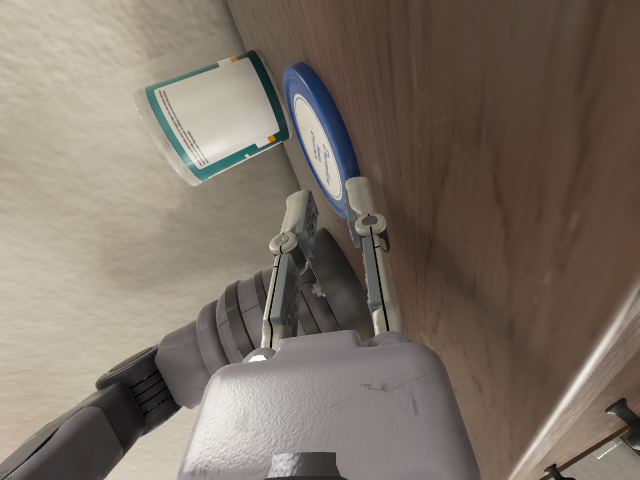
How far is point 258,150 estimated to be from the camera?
0.974 ft

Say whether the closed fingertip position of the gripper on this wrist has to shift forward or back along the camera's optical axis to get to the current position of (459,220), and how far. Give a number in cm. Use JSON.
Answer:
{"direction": "back", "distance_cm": 4.1}

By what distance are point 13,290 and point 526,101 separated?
2.057ft

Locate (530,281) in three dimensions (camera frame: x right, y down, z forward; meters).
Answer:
(0.056, 0.011, 0.071)

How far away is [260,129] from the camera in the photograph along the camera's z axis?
27.2cm

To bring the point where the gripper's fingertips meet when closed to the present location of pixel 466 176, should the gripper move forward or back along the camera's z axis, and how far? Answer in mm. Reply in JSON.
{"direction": "back", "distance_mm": 53}

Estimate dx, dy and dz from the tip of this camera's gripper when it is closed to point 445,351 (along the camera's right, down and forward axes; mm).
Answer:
(69, 77, 29)

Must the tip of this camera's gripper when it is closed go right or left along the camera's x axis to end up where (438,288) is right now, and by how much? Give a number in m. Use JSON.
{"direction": "right", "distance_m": 0.051}

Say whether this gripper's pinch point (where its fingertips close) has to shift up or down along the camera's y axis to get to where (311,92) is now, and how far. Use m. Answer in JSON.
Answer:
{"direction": "up", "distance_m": 0.067}

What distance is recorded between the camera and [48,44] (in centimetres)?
29.0

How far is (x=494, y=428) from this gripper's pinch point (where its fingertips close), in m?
0.14

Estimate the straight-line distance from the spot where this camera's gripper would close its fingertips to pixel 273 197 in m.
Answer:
0.36

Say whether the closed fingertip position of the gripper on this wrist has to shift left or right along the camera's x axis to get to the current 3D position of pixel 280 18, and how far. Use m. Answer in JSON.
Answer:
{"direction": "left", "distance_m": 0.029}

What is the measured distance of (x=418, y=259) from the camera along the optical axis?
0.13 meters

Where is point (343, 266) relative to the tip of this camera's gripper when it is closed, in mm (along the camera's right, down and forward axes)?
(25, 45, 208)

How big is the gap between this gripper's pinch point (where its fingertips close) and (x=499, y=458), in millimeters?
170

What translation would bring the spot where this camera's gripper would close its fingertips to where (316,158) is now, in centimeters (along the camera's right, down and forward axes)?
(-0.8, -5.2, 8.2)

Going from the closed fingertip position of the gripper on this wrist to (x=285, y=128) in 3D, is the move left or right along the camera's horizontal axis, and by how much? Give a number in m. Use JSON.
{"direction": "left", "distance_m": 0.041}

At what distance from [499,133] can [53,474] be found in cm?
40.3

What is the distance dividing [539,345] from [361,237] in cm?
6.3
